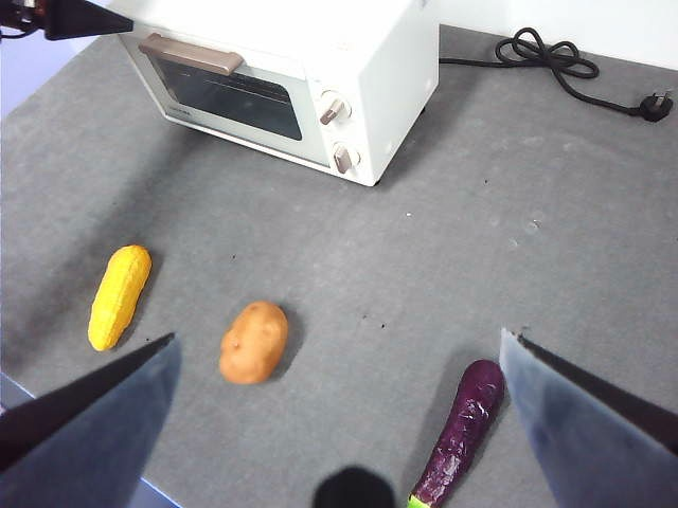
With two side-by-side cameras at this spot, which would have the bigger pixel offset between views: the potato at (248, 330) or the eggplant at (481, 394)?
the eggplant

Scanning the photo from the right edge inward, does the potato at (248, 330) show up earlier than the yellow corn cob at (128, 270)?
yes

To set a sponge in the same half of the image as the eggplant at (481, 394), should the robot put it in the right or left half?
right

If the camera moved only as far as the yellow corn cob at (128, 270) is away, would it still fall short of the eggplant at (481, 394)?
no

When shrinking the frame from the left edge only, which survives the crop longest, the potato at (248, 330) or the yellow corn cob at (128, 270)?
the potato

